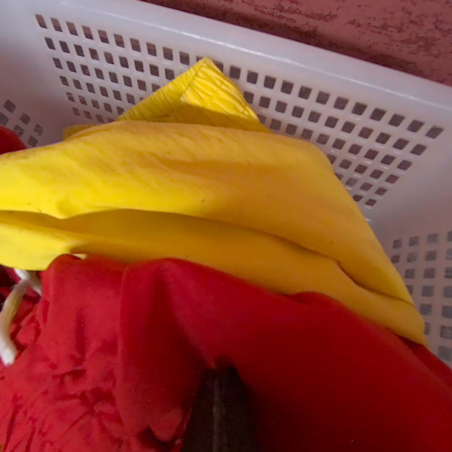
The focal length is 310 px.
Where is the pale drawstring vertically in the frame compared to the white perforated basket seen at (38, 54), up or down?
=> Down.
What's the sideways direction that gets the gripper in line with the white perforated basket seen at (38, 54)?
=> Left.
Horizontally in the image, which side of the pale drawstring is the gripper on?
=> Right.
